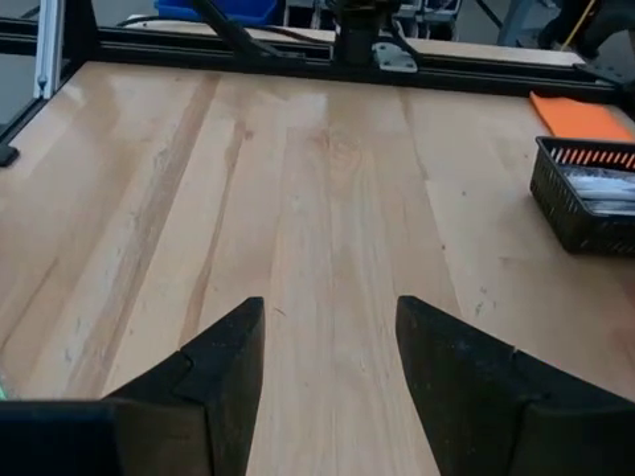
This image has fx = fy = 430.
From where the picture was taken, the spot at pixel (143, 130) is about 45 cm away.
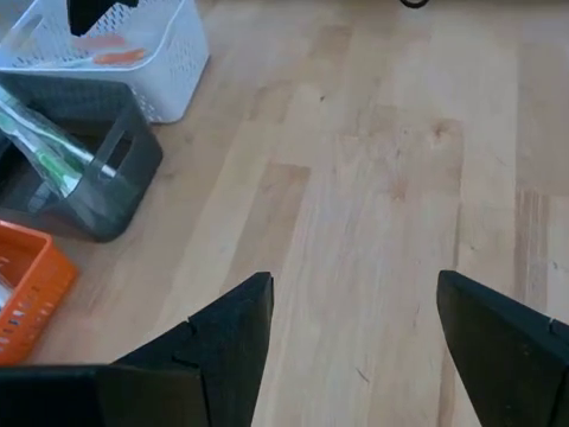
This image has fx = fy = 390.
From where the picture was taken, the spot at pixel (474, 205) is about 32 cm away.
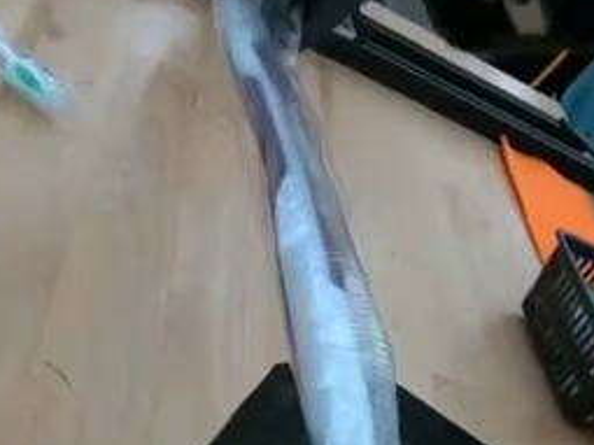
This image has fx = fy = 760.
From where the picture was taken, the spot at pixel (590, 271) is about 46 cm away.
